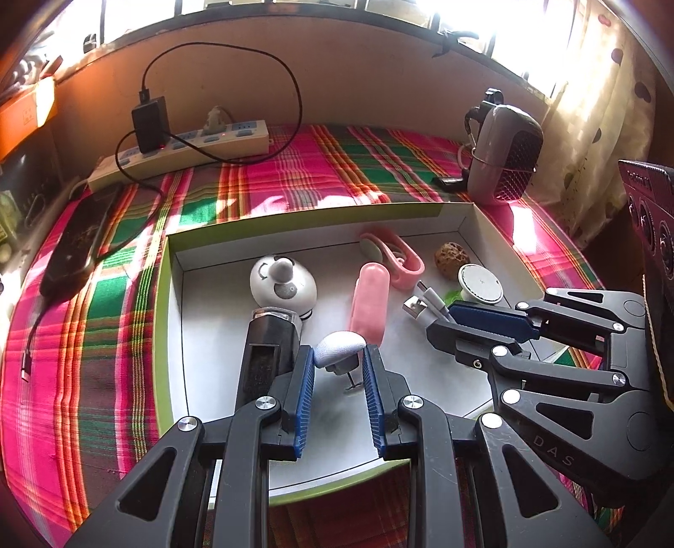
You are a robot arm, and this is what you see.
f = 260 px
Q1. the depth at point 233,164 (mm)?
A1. That's 255 mm.

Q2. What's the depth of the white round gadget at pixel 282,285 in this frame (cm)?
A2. Close to 13.8 cm.

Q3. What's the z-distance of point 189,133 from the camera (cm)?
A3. I'd estimate 26.7 cm.

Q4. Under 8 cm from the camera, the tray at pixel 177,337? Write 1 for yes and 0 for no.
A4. 0

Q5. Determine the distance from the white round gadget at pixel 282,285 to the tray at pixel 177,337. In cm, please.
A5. The distance is about 6.8 cm.

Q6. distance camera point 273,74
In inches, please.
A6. It's about 11.3 in away.

